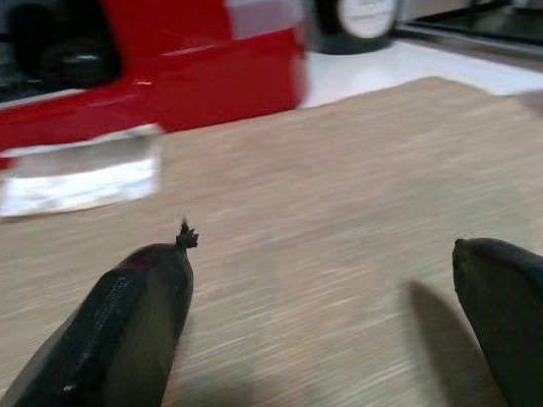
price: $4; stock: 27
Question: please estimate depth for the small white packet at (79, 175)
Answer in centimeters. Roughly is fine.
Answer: approximately 21 centimeters

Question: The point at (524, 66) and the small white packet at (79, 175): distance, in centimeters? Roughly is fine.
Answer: approximately 30 centimeters

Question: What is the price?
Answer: $4

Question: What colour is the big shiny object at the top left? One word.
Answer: Red

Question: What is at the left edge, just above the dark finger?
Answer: It is a small, flat, whitish packet.

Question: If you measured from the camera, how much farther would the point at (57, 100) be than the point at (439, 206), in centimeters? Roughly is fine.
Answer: approximately 10 centimeters

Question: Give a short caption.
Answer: Gripper over a wood-look surface

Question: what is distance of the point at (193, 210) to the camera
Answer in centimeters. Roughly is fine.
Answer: approximately 18 centimeters

